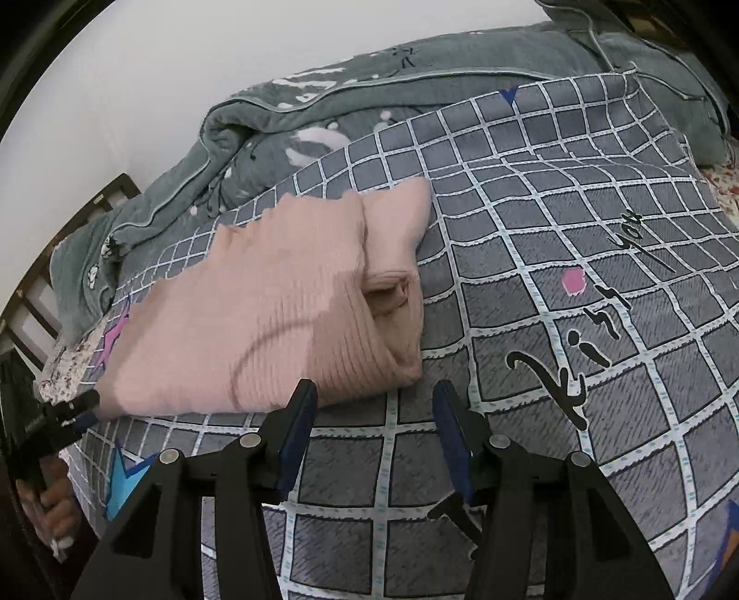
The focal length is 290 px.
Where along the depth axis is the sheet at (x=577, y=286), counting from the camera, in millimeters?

~126 mm

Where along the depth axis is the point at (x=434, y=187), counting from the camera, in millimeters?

~250 mm

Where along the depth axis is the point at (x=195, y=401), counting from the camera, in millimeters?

~141 mm

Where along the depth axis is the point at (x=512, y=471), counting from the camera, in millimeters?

~61 mm

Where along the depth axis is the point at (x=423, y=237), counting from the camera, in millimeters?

~204 mm

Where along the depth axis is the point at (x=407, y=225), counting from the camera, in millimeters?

~191 mm

